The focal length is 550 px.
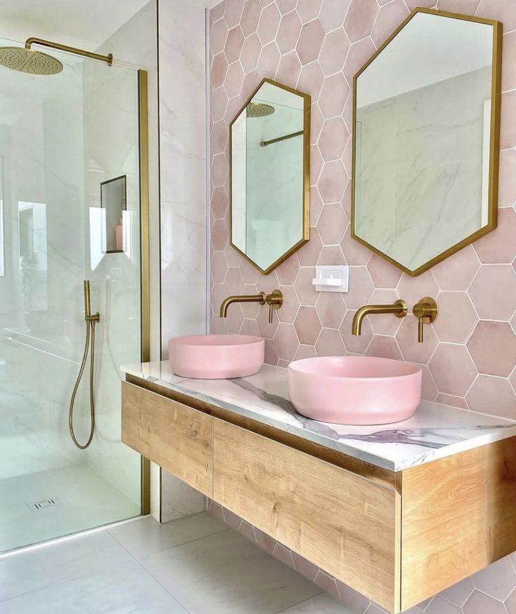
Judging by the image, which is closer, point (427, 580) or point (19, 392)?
point (427, 580)

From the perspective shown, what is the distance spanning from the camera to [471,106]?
1.54 metres

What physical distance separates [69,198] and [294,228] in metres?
1.08

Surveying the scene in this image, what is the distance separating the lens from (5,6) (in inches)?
91.8

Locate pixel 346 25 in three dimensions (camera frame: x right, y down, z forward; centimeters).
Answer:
(31, -99, 192)

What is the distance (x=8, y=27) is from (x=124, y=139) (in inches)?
25.5

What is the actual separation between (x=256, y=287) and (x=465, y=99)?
1.16 m

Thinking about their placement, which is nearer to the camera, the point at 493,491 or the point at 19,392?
the point at 493,491

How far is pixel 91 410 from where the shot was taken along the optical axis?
263 cm

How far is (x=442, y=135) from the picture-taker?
1.62m

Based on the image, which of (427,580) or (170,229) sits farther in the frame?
(170,229)

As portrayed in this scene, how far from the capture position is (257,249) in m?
2.38

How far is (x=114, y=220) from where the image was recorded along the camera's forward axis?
103 inches

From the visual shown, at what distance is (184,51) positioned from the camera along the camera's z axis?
2.62m

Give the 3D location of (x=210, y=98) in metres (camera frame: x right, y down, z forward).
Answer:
(-0.23, -1.03, 2.69)

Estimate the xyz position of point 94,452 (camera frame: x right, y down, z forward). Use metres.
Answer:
(-0.79, 0.70, 2.63)

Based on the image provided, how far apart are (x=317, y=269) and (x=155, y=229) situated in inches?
36.7

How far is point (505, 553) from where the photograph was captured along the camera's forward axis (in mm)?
1410

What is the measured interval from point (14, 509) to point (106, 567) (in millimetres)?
519

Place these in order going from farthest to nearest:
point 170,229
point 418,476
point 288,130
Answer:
point 170,229 → point 288,130 → point 418,476

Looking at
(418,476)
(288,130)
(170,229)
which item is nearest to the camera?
(418,476)

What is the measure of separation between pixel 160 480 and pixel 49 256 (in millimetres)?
1178

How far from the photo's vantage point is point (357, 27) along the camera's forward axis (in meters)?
1.88
